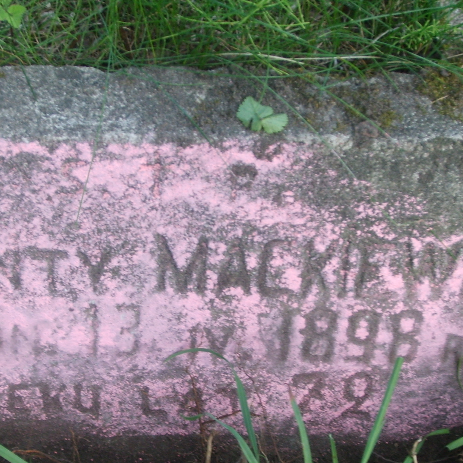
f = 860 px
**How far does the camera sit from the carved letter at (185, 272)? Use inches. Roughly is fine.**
27

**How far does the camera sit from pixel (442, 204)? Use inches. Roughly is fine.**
26

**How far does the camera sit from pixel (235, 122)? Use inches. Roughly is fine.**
27

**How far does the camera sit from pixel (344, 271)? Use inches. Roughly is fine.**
27

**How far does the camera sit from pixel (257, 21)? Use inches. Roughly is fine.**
27

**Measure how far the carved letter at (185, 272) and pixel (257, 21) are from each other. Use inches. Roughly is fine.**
8

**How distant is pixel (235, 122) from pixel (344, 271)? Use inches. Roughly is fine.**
6

